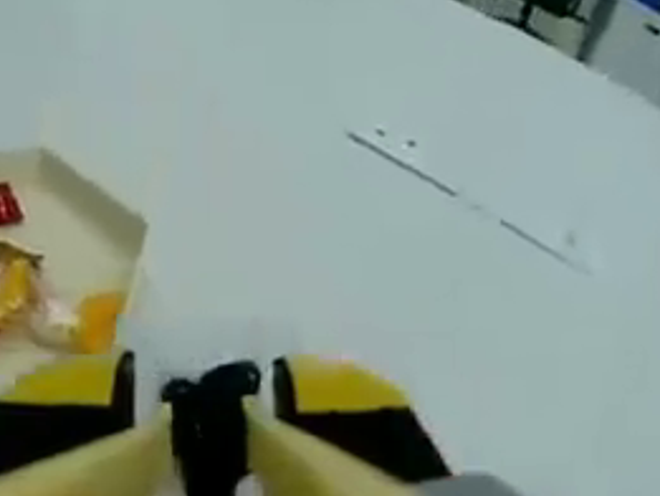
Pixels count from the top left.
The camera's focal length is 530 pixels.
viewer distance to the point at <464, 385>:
362 millimeters
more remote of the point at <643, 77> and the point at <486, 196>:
the point at <643, 77>
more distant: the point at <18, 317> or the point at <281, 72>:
the point at <281, 72>
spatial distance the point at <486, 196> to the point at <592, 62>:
1951 millimeters
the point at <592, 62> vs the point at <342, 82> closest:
the point at <342, 82>
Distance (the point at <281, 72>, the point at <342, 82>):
74 millimeters
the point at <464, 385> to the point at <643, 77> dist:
2151 millimeters
